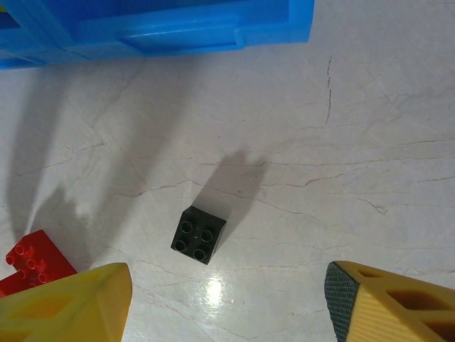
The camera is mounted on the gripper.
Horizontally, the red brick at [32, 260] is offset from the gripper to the left.
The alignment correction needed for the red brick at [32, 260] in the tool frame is 17.1 cm left and 10.5 cm down.
